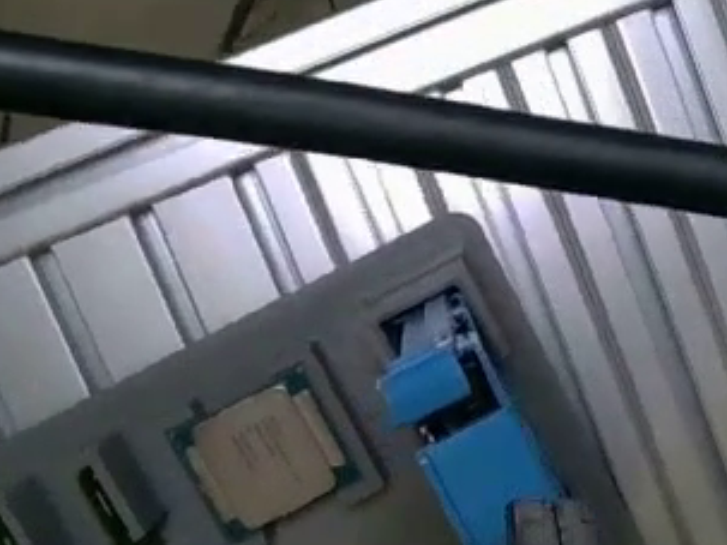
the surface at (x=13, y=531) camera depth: 332 millimetres.
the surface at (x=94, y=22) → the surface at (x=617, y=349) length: 1039 millimetres.
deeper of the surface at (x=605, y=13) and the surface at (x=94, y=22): The surface at (x=94, y=22).
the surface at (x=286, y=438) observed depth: 330 millimetres.
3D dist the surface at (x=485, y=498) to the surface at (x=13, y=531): 210 millimetres.
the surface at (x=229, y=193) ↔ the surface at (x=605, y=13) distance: 149 millimetres.
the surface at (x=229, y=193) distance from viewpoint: 347 millimetres.
